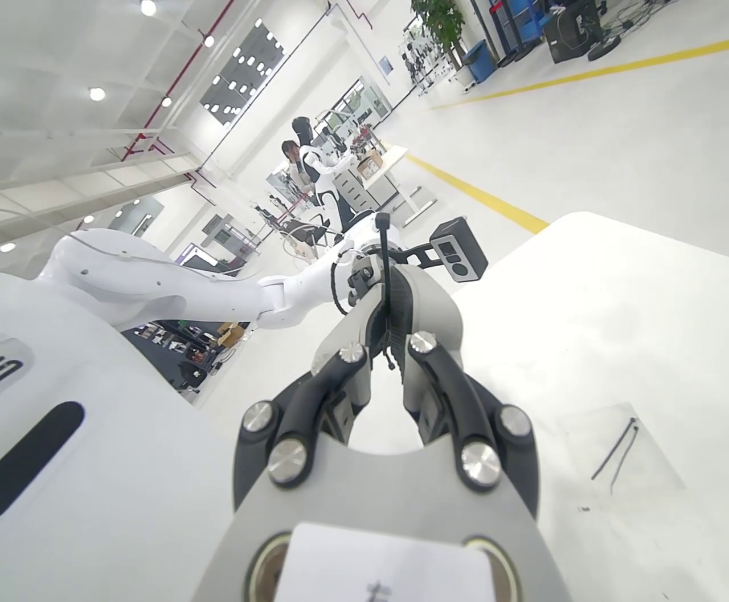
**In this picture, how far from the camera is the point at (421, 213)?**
2798 millimetres from the camera.

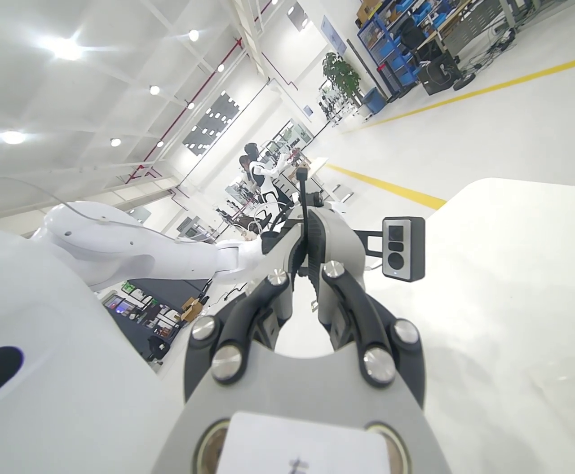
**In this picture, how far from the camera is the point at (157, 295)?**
3896 millimetres from the camera.

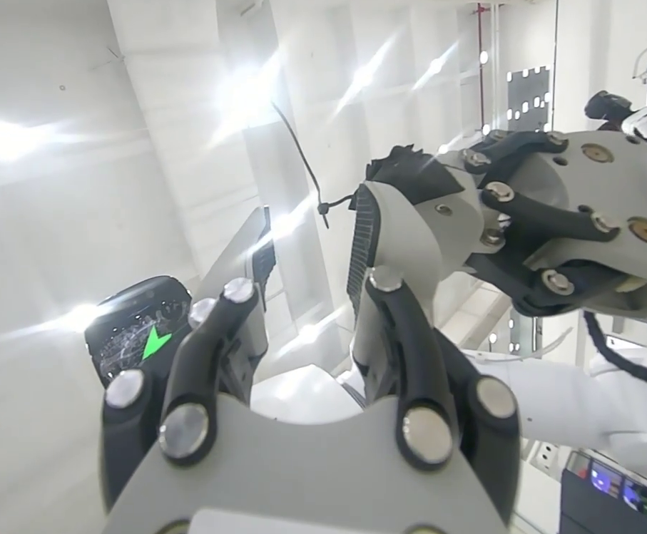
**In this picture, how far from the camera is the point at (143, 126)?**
4555 millimetres from the camera.

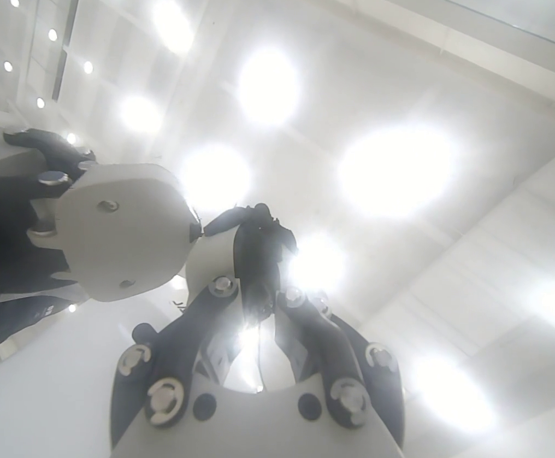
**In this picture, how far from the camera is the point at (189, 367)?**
67 millimetres from the camera.

